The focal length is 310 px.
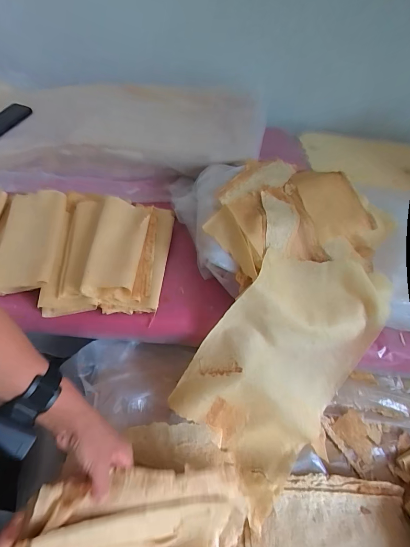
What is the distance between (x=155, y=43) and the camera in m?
0.861

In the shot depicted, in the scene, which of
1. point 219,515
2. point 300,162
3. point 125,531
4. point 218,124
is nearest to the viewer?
point 125,531

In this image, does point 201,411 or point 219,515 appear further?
point 201,411

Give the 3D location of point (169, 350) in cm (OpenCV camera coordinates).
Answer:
(-7.8, 16.9, 68.8)

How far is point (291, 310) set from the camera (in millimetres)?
561

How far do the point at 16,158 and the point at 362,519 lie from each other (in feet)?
3.505

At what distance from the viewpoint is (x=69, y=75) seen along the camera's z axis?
3.984ft

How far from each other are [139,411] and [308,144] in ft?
2.928

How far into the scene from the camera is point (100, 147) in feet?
2.527

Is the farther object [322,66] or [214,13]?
[322,66]

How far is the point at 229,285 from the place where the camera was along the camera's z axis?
617 millimetres

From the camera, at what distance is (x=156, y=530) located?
1.424 ft

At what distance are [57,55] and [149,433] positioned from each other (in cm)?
128.4

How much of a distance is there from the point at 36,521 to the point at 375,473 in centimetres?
57.3

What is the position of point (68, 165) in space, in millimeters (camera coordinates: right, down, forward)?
(-349, -276, 799)

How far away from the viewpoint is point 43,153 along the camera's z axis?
2.603ft

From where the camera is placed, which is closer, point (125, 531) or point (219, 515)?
point (125, 531)

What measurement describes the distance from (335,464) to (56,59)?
4.934ft

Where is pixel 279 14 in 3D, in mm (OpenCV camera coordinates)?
(166, -579, 698)

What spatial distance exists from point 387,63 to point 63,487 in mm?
1205

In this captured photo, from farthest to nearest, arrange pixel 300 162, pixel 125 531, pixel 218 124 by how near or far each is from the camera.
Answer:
pixel 300 162 → pixel 218 124 → pixel 125 531

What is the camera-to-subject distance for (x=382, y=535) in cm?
51.8

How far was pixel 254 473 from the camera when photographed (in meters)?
0.550
